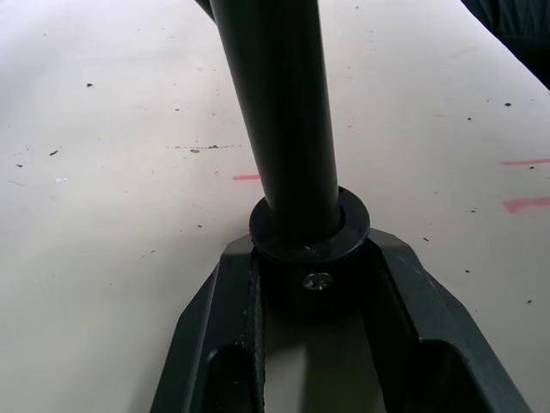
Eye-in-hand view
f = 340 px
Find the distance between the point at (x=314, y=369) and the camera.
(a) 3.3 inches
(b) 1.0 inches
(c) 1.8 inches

a

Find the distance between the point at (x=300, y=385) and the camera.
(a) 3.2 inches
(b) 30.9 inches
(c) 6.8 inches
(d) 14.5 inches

a

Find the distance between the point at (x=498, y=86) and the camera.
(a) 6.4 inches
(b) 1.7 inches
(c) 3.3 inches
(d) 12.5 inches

a

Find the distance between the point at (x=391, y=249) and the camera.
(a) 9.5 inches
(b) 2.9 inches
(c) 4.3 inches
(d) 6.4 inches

b

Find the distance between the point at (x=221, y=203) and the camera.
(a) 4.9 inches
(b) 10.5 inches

a

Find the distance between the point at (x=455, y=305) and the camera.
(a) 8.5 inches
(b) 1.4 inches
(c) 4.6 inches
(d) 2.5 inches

d

